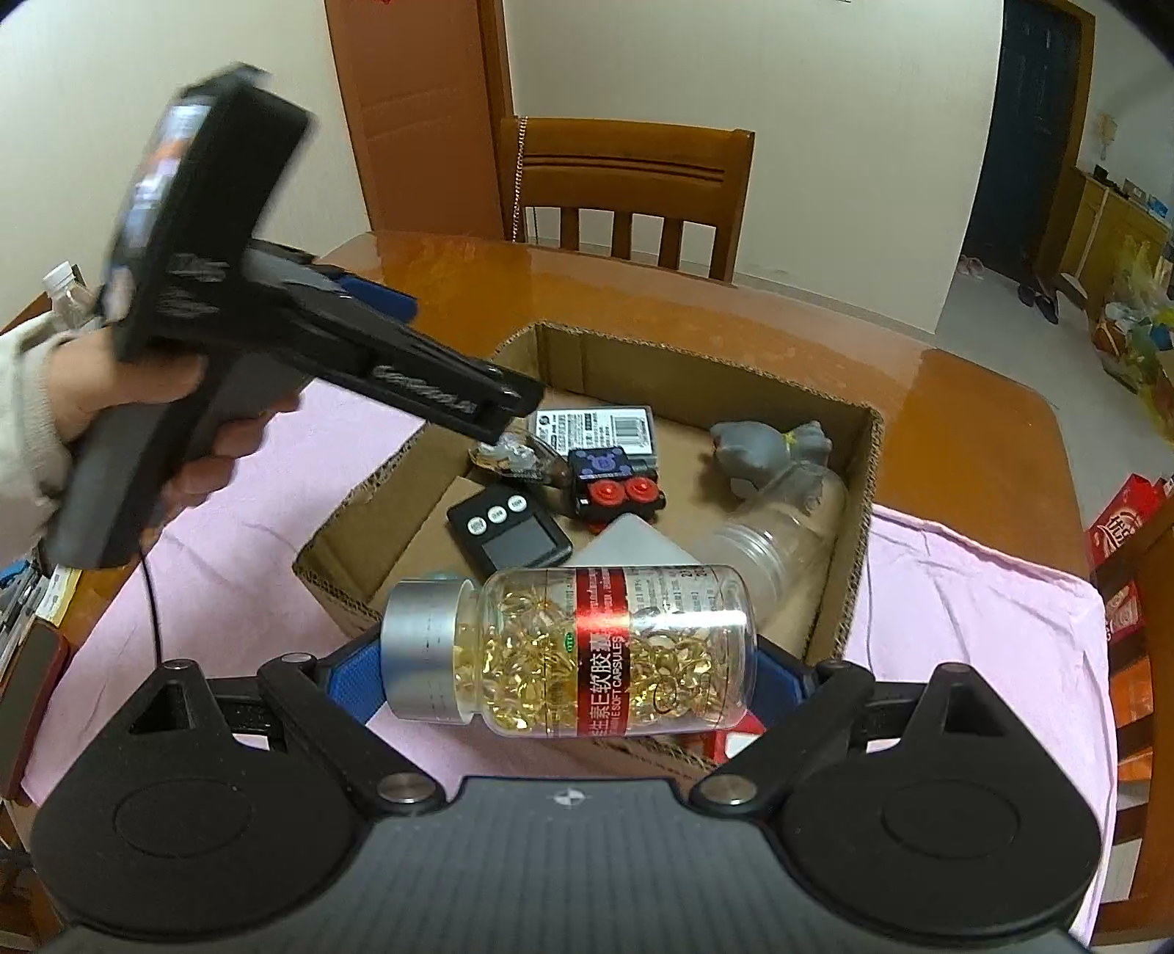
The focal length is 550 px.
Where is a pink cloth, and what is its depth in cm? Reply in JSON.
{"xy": [976, 624], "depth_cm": 27.5}
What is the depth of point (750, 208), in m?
1.74
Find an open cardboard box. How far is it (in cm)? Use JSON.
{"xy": [858, 514], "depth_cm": 25.9}
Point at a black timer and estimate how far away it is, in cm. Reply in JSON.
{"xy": [513, 531], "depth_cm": 31.6}
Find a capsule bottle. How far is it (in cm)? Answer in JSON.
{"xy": [573, 649], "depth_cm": 11.4}
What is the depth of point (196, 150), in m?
0.09
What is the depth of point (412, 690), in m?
0.11
